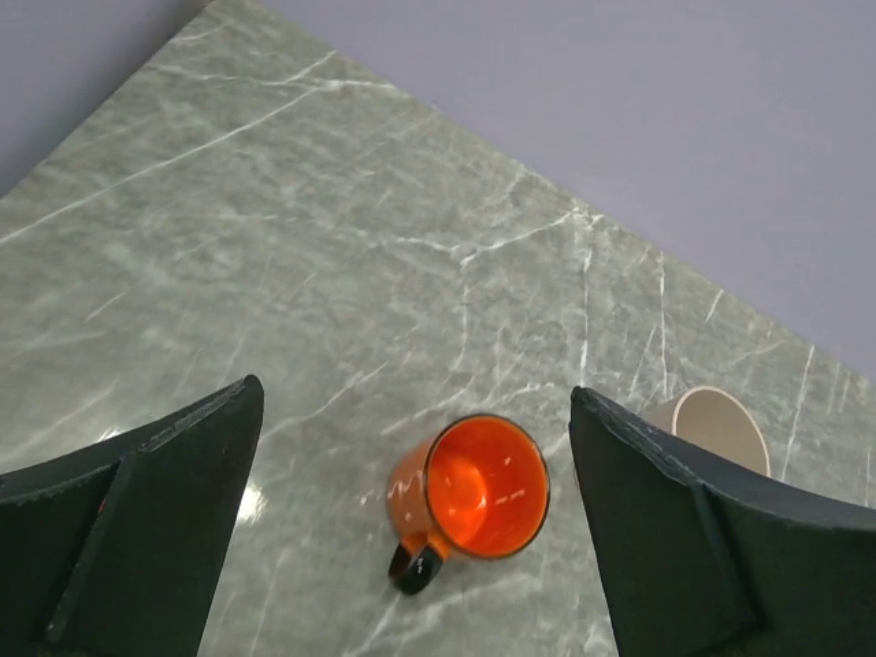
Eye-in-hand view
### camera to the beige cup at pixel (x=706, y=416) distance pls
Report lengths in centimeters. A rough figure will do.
40 cm.

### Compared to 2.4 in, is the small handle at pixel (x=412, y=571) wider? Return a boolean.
False

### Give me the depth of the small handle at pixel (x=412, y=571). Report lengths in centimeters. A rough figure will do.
31 cm.

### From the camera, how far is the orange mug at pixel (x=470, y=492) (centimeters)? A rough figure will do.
40 cm.

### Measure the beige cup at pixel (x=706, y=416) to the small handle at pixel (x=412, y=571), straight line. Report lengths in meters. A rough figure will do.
0.25 m.

